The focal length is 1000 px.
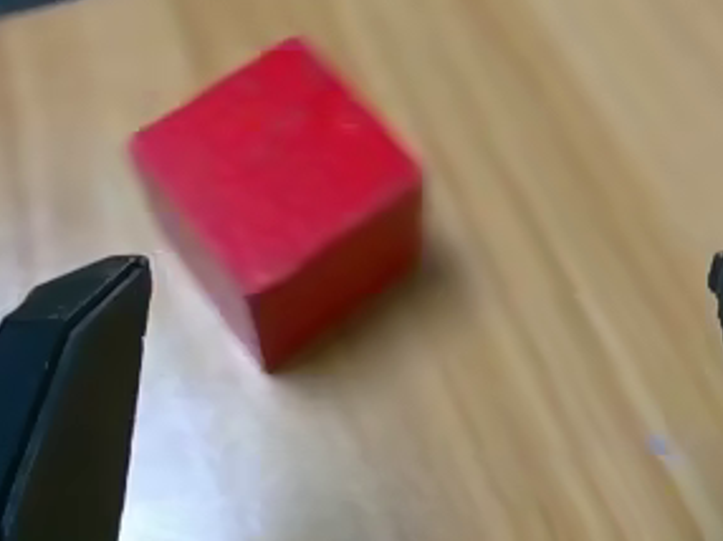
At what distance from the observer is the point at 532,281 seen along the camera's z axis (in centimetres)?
20.6

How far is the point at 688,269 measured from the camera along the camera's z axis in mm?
208

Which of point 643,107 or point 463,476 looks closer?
point 463,476

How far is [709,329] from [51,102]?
14.9 cm

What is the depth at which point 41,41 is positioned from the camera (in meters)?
0.228

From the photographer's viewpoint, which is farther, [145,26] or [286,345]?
[145,26]

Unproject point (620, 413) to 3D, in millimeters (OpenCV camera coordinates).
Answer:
(50, 28, 195)

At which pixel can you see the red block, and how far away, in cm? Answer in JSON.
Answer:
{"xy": [281, 198], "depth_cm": 16.9}

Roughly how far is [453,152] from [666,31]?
0.061 m

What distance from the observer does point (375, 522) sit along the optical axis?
18.4cm

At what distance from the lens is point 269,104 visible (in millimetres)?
176

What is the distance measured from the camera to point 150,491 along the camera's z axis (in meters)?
0.186

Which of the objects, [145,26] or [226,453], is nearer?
[226,453]

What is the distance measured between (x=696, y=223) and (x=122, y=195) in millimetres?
122

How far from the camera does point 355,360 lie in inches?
7.79

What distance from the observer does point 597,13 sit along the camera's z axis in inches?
9.28

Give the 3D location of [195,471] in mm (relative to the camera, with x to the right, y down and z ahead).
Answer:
(-31, 38, 187)

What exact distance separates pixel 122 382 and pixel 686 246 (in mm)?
139
